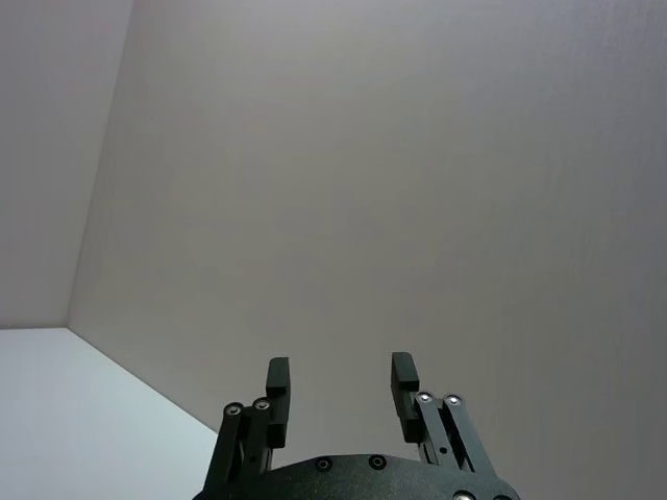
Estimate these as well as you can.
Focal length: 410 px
How far does the camera sit from the point at column 159, row 417? Answer: 51.8 centimeters
How far does the camera sit from the point at column 400, row 381? Answer: 14.8 centimeters
How far does the camera sit from the point at column 550, row 363? Answer: 32.0 centimeters
How far does the camera sit from the point at column 659, row 193? Answer: 29.0 centimeters
